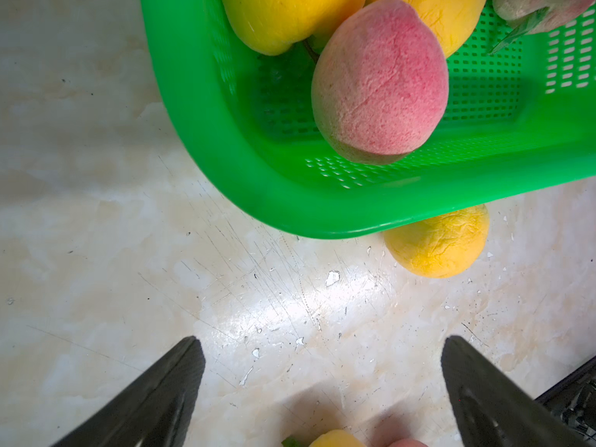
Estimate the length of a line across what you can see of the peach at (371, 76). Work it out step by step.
Real span: about 6.5 cm
Edge pixels: (335, 32), (424, 141)
Span in pixels = sqrt((424 - 335)^2 + (141 - 32)^2) = 141 px
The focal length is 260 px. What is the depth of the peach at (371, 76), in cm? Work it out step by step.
Distance = focal length * real span / span in pixels = 260 * 6.5 / 141 = 12.0 cm
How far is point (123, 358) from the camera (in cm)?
16.6
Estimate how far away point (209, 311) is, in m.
0.182
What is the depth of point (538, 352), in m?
0.359
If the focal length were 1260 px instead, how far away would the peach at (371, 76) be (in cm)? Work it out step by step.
Distance = focal length * real span / span in pixels = 1260 * 6.5 / 141 = 58.1 cm
